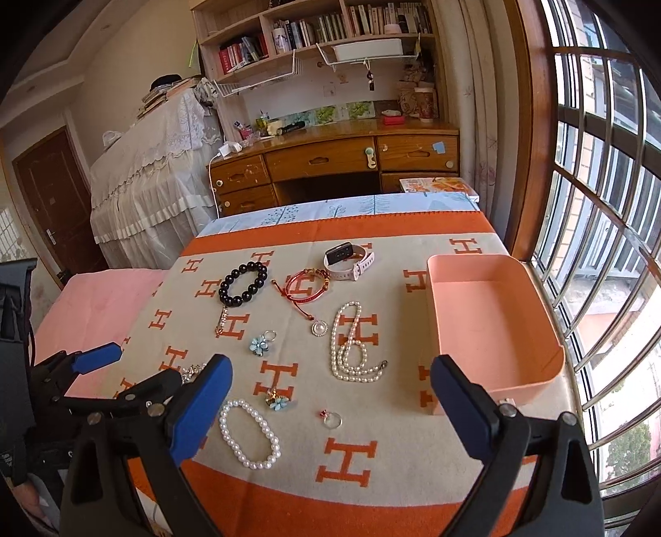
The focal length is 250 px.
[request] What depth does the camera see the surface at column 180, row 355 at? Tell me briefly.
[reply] 0.307 m or so.
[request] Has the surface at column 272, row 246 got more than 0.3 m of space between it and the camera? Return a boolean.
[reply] True
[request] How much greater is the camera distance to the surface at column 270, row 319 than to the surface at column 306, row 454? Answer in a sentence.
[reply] That's about 0.133 m.
